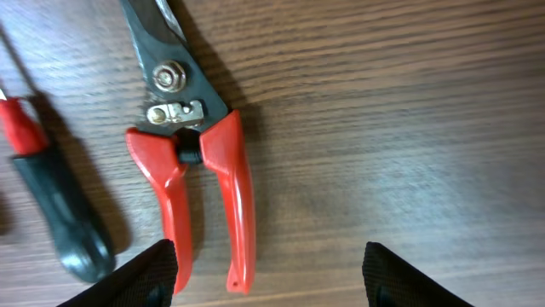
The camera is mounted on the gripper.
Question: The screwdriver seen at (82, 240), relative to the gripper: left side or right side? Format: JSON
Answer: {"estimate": "left"}

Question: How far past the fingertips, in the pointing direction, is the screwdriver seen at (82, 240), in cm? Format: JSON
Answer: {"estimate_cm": 3.1}

